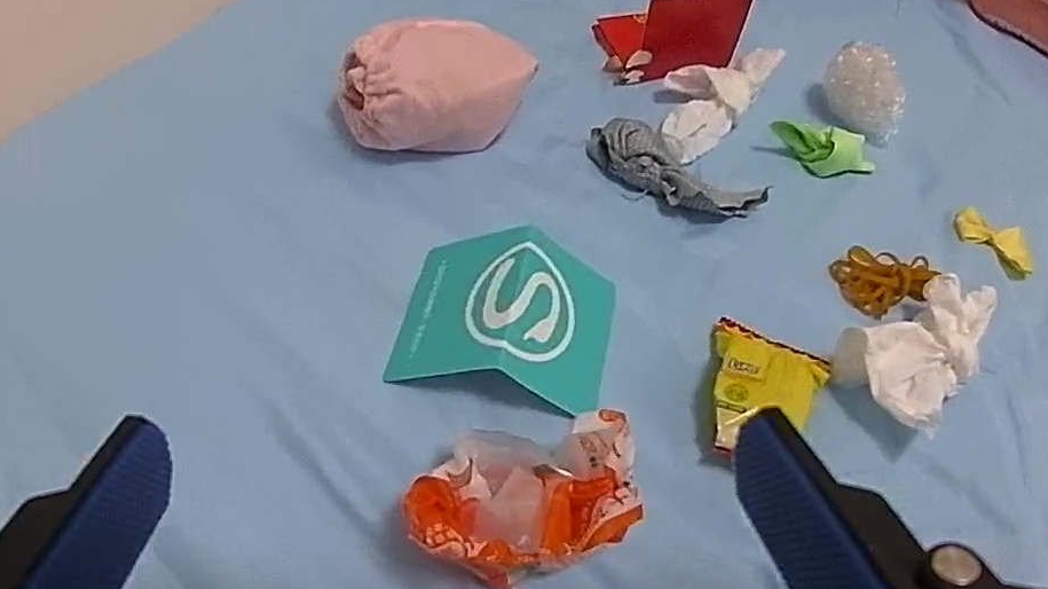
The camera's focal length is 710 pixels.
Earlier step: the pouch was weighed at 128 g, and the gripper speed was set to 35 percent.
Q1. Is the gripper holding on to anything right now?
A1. No, it looks empty

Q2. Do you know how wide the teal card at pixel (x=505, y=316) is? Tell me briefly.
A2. The estimated width of the teal card at pixel (x=505, y=316) is 0.107 meters.

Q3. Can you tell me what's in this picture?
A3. A gripper hovers over a light blue cloth scattered with small items, including a pink drawstring pouch, a folded teal card, crumpled wrappers and tissues, and a bundle of rubber bands.

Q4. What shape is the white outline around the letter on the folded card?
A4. A heart, tilted upside down

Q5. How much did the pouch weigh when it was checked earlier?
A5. The pouch weighed 128 g.

